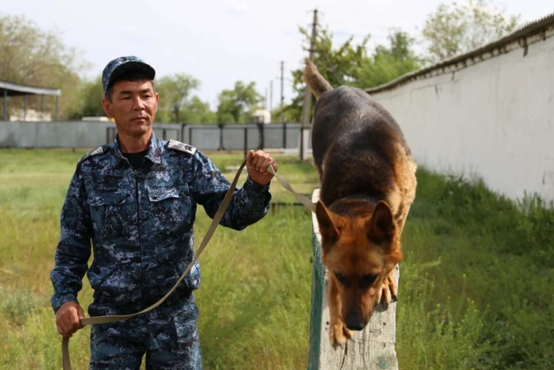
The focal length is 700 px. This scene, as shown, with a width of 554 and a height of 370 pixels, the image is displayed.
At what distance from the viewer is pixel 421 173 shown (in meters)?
16.9

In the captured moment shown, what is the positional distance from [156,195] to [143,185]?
2.9 inches

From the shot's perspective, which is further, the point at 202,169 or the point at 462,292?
the point at 462,292

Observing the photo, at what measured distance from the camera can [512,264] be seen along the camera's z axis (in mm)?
7506

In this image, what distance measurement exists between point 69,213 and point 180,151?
0.57 meters

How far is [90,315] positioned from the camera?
3.16 metres

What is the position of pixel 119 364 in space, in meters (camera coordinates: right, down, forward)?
(-0.68, 0.77, 3.04)

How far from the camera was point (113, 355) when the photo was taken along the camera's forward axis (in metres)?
3.03

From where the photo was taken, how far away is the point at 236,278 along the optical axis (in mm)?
6911

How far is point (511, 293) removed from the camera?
6.47 meters

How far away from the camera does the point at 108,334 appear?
120 inches

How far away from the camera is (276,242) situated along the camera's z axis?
8.59 meters

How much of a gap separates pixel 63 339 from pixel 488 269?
5436 mm

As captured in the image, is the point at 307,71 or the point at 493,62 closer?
the point at 307,71

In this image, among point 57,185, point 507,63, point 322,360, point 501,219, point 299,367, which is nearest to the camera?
point 322,360

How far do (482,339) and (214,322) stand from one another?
7.14ft

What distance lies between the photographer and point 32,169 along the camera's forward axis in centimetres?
2370

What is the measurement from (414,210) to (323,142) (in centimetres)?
675

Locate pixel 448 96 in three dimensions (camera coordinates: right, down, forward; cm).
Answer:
(380, -195, 1560)

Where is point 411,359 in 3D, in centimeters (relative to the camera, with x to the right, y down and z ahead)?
(83, 107, 433)

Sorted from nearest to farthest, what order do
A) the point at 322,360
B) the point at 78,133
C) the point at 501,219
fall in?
the point at 322,360
the point at 501,219
the point at 78,133

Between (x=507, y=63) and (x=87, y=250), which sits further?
(x=507, y=63)

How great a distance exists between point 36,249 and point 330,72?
33.7 metres
